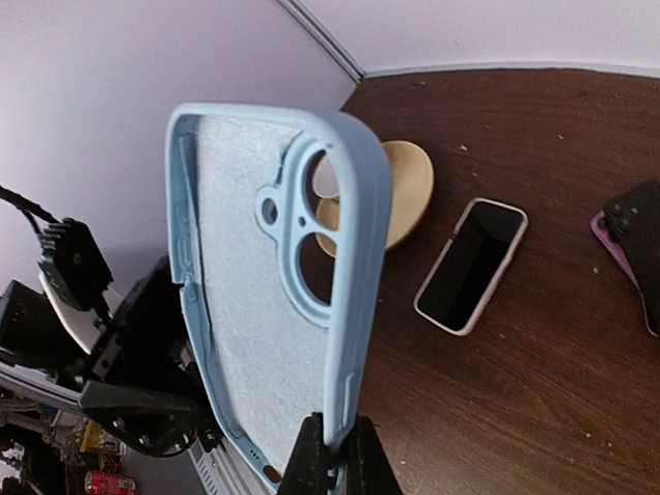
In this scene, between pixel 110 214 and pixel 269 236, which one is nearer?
pixel 269 236

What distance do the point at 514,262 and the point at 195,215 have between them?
0.329 meters

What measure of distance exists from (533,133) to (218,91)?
0.572 meters

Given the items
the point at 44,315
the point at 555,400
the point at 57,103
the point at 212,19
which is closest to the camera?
the point at 44,315

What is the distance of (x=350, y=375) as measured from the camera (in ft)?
0.217

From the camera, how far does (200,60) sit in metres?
0.596

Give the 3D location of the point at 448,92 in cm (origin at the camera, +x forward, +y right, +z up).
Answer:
(52.5, 19.7, 25.7)

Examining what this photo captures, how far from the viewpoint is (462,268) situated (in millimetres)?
360

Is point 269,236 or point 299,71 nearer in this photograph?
point 269,236

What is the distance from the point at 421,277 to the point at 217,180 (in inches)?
13.64

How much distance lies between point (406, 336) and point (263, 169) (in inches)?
13.42

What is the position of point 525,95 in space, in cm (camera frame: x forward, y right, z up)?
(41.4, 27.7, 21.5)

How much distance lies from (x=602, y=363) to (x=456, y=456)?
0.158 m

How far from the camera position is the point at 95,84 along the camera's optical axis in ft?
1.621

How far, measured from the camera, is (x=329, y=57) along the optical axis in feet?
2.471

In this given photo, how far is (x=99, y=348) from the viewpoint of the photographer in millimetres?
193

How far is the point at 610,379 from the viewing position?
0.217 metres

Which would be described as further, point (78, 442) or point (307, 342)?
point (78, 442)

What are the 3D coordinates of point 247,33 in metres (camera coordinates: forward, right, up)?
(0.630, -0.174, 0.446)

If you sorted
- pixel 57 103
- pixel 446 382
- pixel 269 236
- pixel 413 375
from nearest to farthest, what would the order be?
pixel 269 236
pixel 446 382
pixel 413 375
pixel 57 103

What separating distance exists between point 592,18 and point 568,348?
1.359ft

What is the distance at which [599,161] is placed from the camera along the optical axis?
30.4 centimetres

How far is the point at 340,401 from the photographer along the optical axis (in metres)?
0.070
